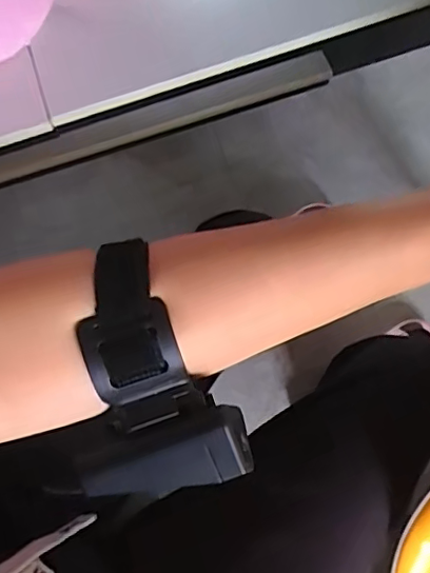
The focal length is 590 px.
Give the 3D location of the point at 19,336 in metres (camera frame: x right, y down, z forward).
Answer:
(-0.072, 0.018, 0.222)

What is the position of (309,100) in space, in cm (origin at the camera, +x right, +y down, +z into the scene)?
(17.8, -35.0, 108.8)

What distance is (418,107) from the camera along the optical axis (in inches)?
45.03

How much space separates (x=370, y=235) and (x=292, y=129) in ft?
3.138

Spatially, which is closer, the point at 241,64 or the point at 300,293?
the point at 300,293

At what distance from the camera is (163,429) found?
242mm

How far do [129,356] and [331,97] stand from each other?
3.197 feet

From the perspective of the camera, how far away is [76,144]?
0.300m

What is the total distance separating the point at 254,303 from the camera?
0.234 meters

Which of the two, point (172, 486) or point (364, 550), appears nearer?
point (172, 486)

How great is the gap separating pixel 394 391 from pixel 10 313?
33.5 cm

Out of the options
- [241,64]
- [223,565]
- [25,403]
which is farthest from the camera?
[223,565]

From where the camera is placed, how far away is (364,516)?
431mm

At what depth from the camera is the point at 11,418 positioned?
0.757ft

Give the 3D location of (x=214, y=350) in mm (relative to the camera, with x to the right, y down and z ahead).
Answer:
(0, 26, 243)

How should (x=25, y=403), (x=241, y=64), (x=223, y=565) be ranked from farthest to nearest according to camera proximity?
(x=223, y=565) > (x=241, y=64) > (x=25, y=403)

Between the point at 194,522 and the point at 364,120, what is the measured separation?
3.045 ft

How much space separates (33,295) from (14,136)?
0.093m

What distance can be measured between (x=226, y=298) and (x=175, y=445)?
0.208 feet

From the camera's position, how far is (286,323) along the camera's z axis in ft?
0.807

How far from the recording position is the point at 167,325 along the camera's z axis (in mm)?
232

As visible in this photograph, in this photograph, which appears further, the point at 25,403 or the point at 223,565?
the point at 223,565

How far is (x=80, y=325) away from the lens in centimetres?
22.8
